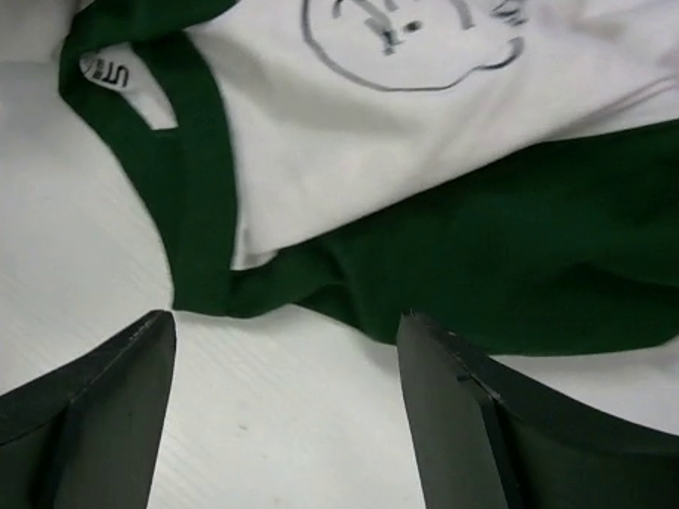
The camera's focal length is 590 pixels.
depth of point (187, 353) Close to 27.5 centimetres.
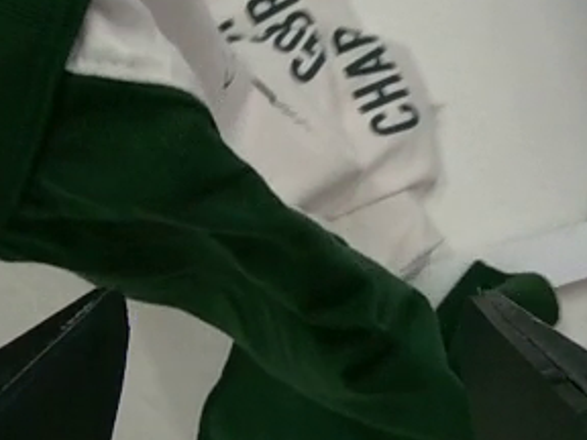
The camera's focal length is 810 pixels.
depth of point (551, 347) Close to 11.0 centimetres.
